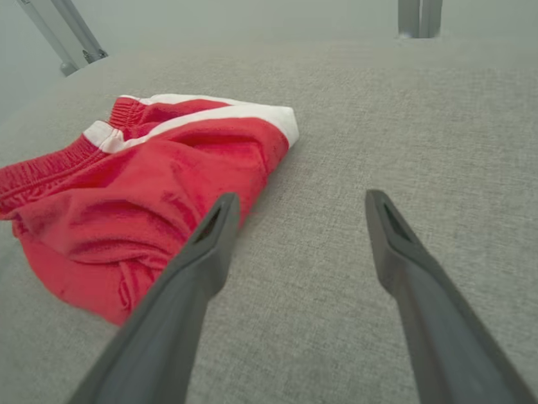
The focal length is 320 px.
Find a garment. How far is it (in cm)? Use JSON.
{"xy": [106, 202], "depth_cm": 16.4}
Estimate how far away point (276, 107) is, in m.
0.214
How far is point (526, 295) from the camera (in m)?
0.132
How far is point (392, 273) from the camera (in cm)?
8.5
